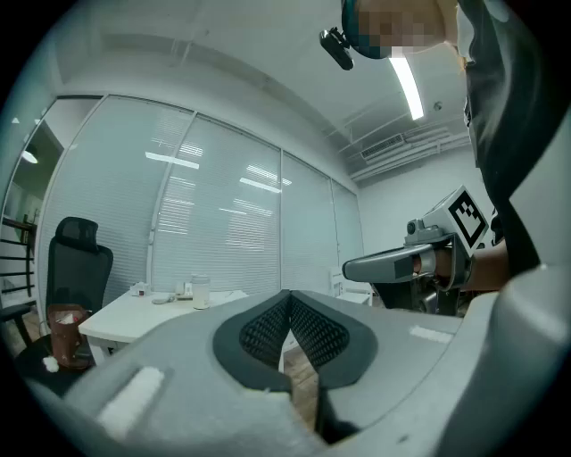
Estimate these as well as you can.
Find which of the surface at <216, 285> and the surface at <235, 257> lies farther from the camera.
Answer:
The surface at <235, 257>.
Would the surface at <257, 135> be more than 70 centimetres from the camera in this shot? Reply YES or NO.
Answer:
YES.
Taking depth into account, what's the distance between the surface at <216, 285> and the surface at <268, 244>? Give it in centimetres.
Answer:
~58.9 centimetres.
